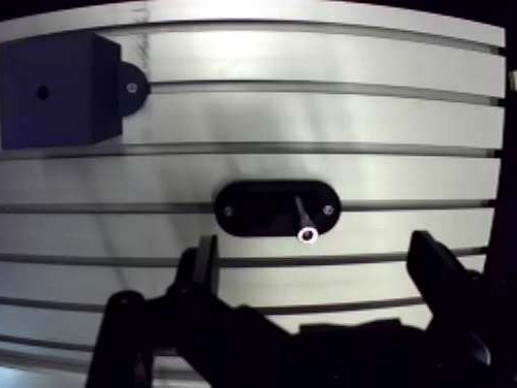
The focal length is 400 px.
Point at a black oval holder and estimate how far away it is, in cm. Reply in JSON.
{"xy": [254, 206], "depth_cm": 31.2}
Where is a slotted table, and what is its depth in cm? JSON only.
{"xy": [347, 112], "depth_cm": 31.2}
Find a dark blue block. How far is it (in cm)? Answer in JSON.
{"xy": [53, 92], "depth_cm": 23.2}
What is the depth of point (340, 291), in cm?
35.3
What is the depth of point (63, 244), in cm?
33.3
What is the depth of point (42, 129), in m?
0.238
